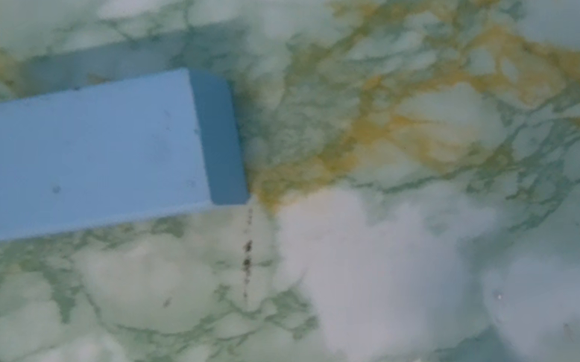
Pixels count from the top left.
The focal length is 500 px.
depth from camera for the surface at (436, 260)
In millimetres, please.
That's 117 mm.
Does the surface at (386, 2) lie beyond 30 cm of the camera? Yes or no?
no
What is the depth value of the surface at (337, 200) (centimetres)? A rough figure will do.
Maybe 13 cm.
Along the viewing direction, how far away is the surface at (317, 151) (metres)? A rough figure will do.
The surface at (317, 151) sits about 0.13 m away.
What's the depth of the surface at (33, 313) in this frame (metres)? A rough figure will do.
0.16 m.
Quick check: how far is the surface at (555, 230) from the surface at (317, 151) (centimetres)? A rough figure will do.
Roughly 6 cm.
